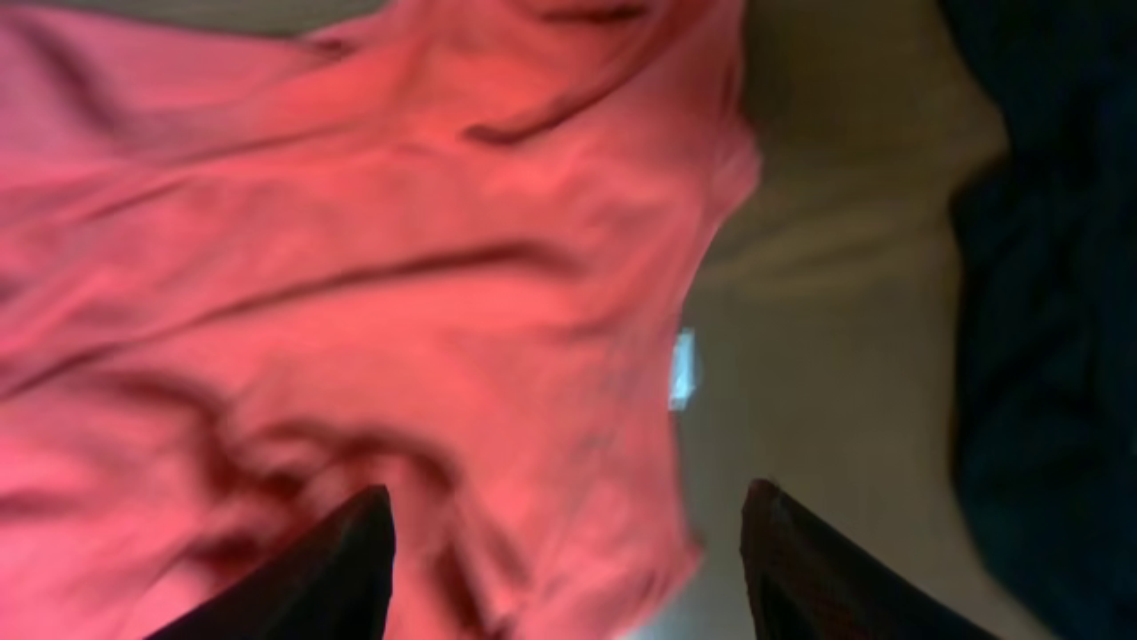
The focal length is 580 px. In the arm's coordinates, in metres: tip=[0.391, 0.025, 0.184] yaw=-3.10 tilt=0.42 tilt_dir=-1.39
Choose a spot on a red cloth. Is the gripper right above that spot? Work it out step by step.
Red cloth: pixel (357, 228)
Spot straight below the gripper: (590, 385)
Offset right in the image ~ -0.117 m
Offset up in the image ~ 0.078 m
Image right, in the arm's axes = (cos(yaw), sin(yaw)) = (cos(-3.10), sin(-3.10)) = (-0.999, -0.042)
Image up, in the arm's axes = (-sin(yaw), cos(yaw)) = (0.042, -0.999)
Move = offset right * image right + offset up * image up = -0.117 * (-0.999, -0.042) + 0.078 * (0.042, -0.999) = (0.120, -0.073) m
Goal = tip + move = (0.391, 0.025) + (0.120, -0.073) = (0.511, -0.048) m
Length of the move = sqrt(0.120**2 + (-0.073)**2) = 0.140 m
Lined up (within 0.02 m)? 0.140 >= 0.02, so no
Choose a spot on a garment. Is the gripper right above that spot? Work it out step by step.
Garment: pixel (1049, 212)
Spot straight below the gripper: (590, 385)
Offset right in the image ~ 0.201 m
Offset up in the image ~ 0.081 m
Image right, in the arm's axes = (cos(yaw), sin(yaw)) = (cos(-3.10), sin(-3.10)) = (-0.999, -0.042)
Image up, in the arm's axes = (-sin(yaw), cos(yaw)) = (0.042, -0.999)
Move = offset right * image right + offset up * image up = 0.201 * (-0.999, -0.042) + 0.081 * (0.042, -0.999) = (-0.197, -0.089) m
Goal = tip + move = (0.391, 0.025) + (-0.197, -0.089) = (0.194, -0.064) m
Length of the move = sqrt((-0.197)**2 + (-0.089)**2) = 0.216 m
Lined up (within 0.02 m)? 0.216 >= 0.02, so no
